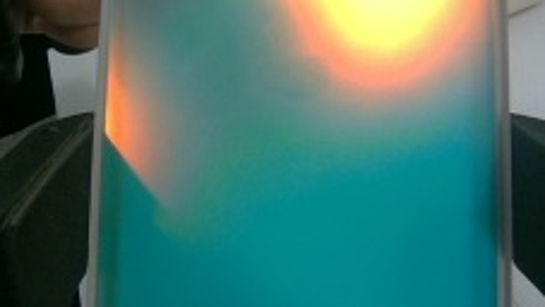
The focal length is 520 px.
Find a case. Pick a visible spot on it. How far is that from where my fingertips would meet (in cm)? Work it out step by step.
Where the fingertips would meet: pixel (289, 159), depth ≈ 11.2 cm
Case: pixel (306, 130), depth ≈ 7.8 cm
Forward = object depth − fingertip depth = 7.8 − 11.2 = -3.4 cm
Right of the fingertips ≈ 0.0 cm
Down from the fingertips ≈ -0.7 cm
Total distance = √(forward² + right² + down²) = √((-3.4)² + 0.0² + (-0.7)²) = 3.5 cm
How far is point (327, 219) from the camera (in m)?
0.08
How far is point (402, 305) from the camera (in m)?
0.08
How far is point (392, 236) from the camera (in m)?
0.08
